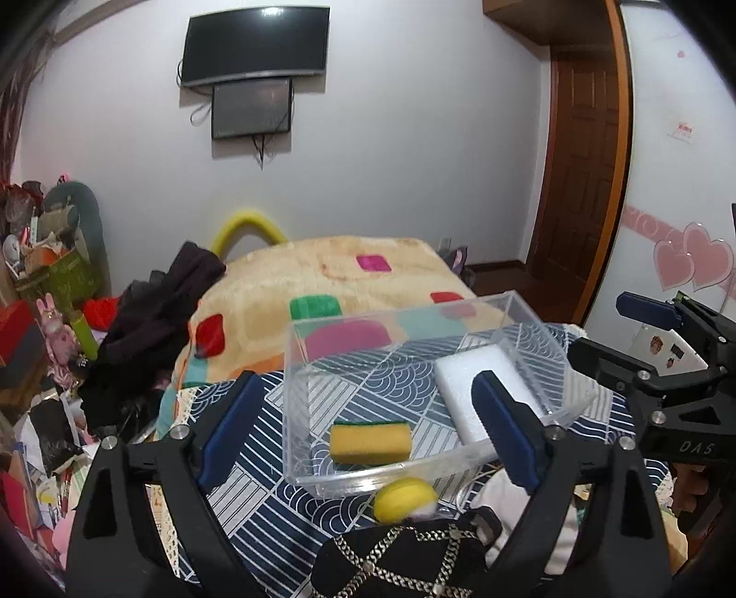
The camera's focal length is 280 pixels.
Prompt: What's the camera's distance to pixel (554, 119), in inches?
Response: Approximately 59.2 in.

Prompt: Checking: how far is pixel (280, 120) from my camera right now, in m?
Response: Approximately 1.118 m.

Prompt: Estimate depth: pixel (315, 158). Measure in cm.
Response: Approximately 133.8 cm.

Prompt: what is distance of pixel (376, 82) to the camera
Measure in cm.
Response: Approximately 121.2 cm.

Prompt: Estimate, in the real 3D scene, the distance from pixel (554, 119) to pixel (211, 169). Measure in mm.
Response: Approximately 2362 mm.

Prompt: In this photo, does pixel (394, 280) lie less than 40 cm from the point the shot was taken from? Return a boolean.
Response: False

